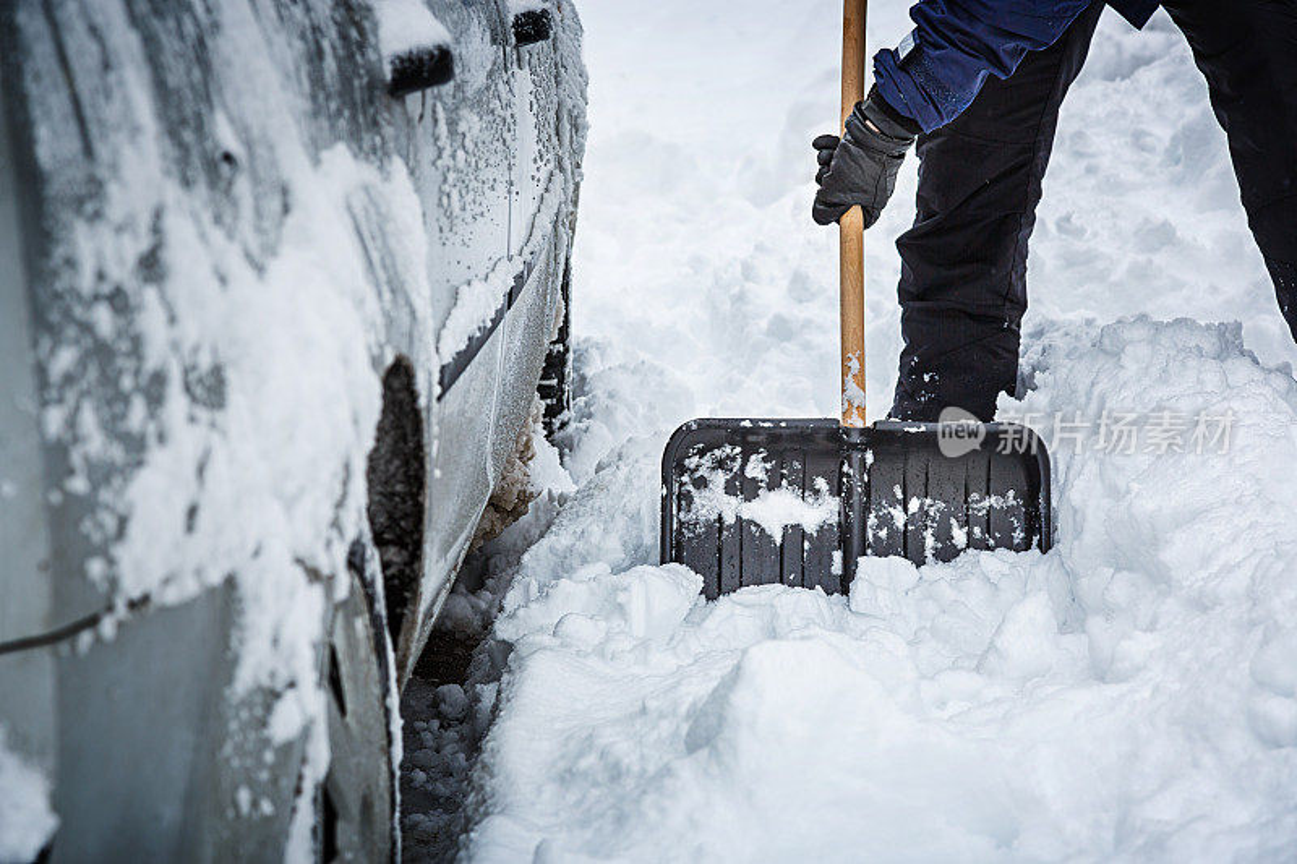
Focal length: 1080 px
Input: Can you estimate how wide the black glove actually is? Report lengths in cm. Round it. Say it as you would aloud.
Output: eleven centimetres
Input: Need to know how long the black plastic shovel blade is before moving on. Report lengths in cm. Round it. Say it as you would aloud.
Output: forty-three centimetres
